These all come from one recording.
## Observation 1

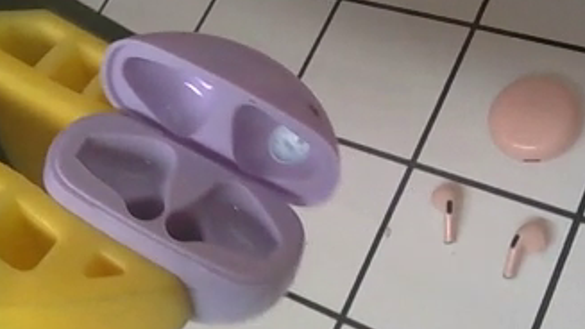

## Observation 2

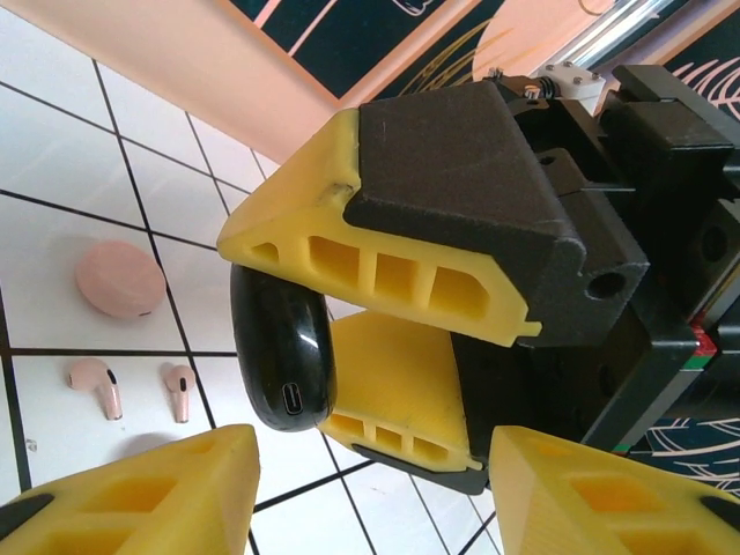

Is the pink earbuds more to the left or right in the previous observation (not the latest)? Right.
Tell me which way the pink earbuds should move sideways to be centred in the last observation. Right.
